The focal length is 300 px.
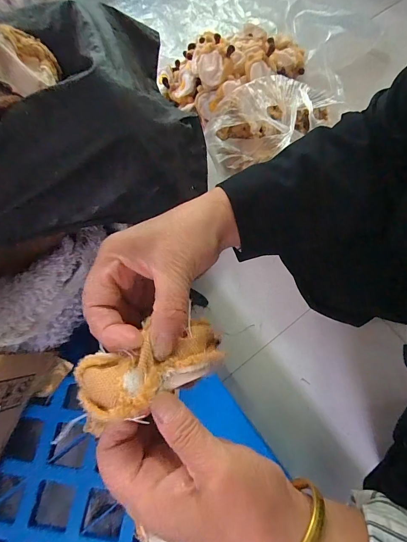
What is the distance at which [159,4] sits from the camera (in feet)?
3.349

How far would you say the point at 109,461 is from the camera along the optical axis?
0.587 feet

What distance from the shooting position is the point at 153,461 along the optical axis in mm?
181

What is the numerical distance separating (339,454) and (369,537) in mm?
445

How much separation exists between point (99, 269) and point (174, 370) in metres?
0.081

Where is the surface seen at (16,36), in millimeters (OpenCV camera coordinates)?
(-245, -318, 441)

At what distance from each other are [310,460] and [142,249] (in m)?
0.558

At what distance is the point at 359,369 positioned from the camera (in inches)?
23.29

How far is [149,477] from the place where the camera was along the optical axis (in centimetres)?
17.3

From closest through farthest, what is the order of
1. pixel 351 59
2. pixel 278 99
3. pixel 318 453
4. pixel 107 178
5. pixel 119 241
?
pixel 119 241, pixel 107 178, pixel 318 453, pixel 278 99, pixel 351 59

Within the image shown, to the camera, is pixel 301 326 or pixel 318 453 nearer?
pixel 318 453

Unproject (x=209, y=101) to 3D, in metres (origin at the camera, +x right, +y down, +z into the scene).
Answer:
(0.024, -0.457, 0.808)

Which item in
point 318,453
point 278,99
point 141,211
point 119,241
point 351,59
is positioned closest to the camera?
point 119,241

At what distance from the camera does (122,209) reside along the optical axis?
0.466m

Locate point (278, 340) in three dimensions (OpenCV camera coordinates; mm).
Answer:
(173, 153, 654)

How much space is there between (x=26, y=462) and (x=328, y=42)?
1.095 metres

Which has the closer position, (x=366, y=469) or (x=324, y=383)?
(x=366, y=469)

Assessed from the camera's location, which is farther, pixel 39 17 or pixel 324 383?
pixel 324 383

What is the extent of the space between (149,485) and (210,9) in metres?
1.328

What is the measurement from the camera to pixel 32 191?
411 millimetres

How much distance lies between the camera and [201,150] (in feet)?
1.663

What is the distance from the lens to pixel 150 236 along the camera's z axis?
21.2 cm

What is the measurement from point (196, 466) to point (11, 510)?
0.531 m
